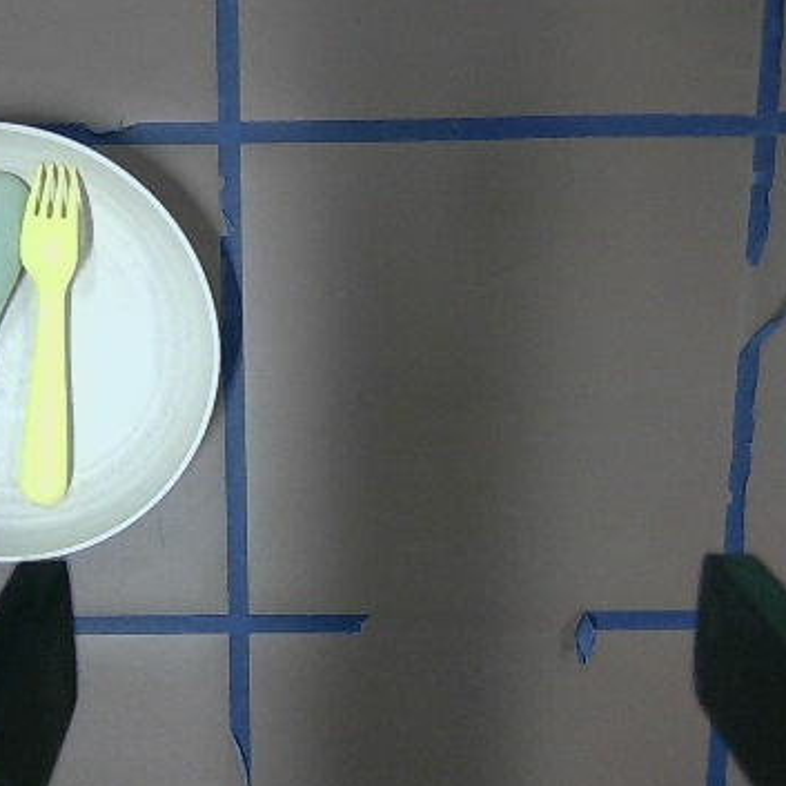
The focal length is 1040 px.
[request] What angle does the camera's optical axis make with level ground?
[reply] about 75 degrees
